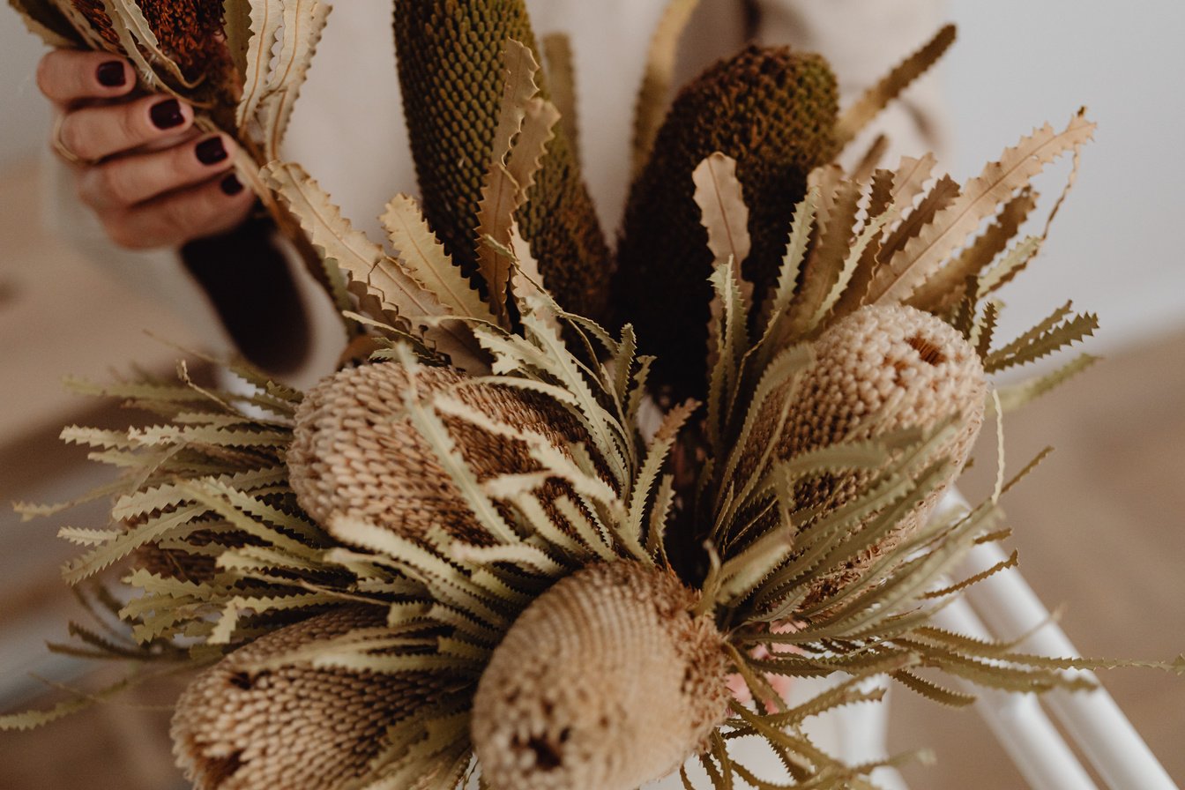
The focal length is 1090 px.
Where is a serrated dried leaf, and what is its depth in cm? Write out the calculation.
Location: (973, 207)
Edges: (868, 300), (1082, 115)
Size in the image = sqrt((1082 - 868)^2 + (300 - 115)^2) = 283 px
Real size: about 9.5 cm
Distance = focal length * real size / size in the image = 1090 * 9.5 / 283 = 36.6 cm
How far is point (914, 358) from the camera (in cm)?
33.0
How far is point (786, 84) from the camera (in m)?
0.393
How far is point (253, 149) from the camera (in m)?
0.418
